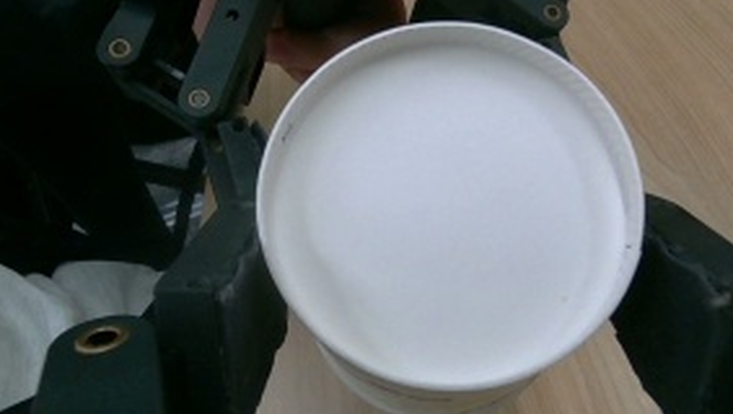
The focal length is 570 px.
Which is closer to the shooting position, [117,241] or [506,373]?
[506,373]

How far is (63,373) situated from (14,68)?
1.040 feet

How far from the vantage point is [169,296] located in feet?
0.23

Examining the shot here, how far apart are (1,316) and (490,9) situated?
0.29 m

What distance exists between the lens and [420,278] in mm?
80

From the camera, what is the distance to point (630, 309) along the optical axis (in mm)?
87

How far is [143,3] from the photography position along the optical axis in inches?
5.53

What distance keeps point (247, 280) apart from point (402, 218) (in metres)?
0.02

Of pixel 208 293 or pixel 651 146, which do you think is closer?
pixel 208 293

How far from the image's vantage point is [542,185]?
0.270 feet

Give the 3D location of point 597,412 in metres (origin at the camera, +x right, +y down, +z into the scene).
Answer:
(0.083, 0.074, 0.199)

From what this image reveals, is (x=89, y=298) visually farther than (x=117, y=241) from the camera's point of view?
No

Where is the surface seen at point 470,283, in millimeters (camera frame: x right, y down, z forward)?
(15, 11, 79)

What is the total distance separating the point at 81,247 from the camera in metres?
0.39

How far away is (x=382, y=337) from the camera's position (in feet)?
0.26

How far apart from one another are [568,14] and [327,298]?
0.11 m

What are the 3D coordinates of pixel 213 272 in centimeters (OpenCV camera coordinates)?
(-2.0, 0.9, 7.5)

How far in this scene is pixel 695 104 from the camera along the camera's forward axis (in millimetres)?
271

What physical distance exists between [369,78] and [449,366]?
0.145ft

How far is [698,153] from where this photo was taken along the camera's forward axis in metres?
0.25

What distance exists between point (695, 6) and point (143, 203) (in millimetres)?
439

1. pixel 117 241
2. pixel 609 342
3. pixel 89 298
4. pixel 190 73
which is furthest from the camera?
pixel 117 241

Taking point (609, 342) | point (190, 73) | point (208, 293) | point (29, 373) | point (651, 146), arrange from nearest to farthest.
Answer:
point (208, 293), point (190, 73), point (609, 342), point (651, 146), point (29, 373)
